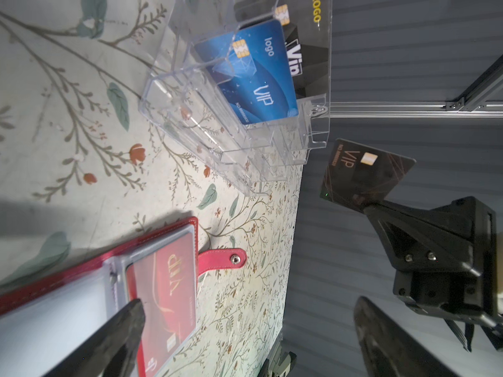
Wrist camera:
Q1. Sliding the black VIP card @ (367, 176) straight sideways out of the frame, which way is the longer trip, left or right?
(a) left (b) right
A1. a

Q2. Would the black VIP card @ (367, 176) sit on the left once the photo is rotated through 180 degrees?
(a) yes (b) no
A2. a

Q3. If the camera pans right, will the red VIP card @ (172, 286) drift toward the middle of the frame?
(a) yes (b) no
A3. b

Q4. If this photo were rotated a quarter turn clockwise, which part would the red VIP card @ (172, 286) end up in, top or bottom?
(a) top (b) bottom
A4. a

